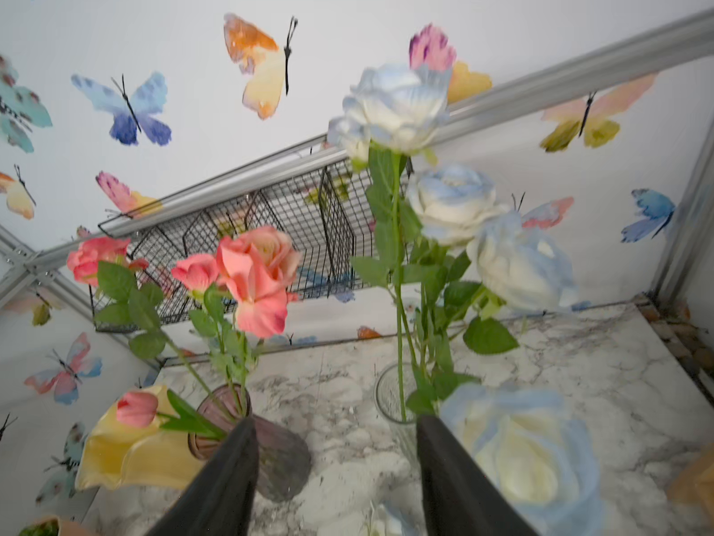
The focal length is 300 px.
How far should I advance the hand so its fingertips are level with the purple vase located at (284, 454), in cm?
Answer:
Approx. 23.8 centimetres.
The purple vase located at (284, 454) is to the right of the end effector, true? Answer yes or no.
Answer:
No.
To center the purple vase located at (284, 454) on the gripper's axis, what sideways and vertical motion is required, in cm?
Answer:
Left: 7.5 centimetres, down: 37.5 centimetres.
